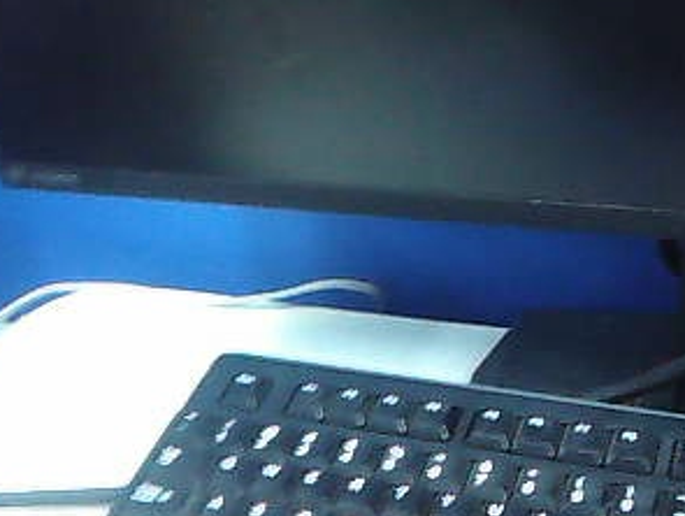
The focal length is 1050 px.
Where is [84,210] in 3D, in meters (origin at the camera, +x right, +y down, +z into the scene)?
(-0.141, -0.026, 0.605)

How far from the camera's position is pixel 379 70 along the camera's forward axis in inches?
13.71

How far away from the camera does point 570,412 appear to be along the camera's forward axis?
16.43 inches

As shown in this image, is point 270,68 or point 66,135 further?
point 66,135

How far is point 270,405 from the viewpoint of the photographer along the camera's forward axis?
45.3 centimetres

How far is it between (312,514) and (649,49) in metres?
0.212

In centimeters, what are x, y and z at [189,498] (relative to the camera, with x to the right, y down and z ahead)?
(-5.9, 9.4, 42.2)

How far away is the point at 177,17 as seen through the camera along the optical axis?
0.367 metres

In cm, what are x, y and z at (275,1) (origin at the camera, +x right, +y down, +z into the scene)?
(-2.1, -8.3, 34.9)

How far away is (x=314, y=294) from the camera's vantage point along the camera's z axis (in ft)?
1.909

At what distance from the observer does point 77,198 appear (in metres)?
0.603

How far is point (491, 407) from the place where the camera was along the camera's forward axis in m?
0.427

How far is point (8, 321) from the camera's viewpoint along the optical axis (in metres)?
0.661

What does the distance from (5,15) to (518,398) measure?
0.792 feet

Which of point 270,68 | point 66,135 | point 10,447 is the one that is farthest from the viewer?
point 10,447

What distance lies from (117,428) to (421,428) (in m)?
0.161

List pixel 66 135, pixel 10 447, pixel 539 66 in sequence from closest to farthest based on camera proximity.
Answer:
pixel 539 66 < pixel 66 135 < pixel 10 447

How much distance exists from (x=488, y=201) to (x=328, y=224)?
202mm

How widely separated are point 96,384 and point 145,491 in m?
0.125

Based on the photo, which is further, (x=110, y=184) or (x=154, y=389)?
(x=154, y=389)

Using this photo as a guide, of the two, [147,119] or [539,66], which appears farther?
[147,119]

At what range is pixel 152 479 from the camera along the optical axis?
0.433 meters
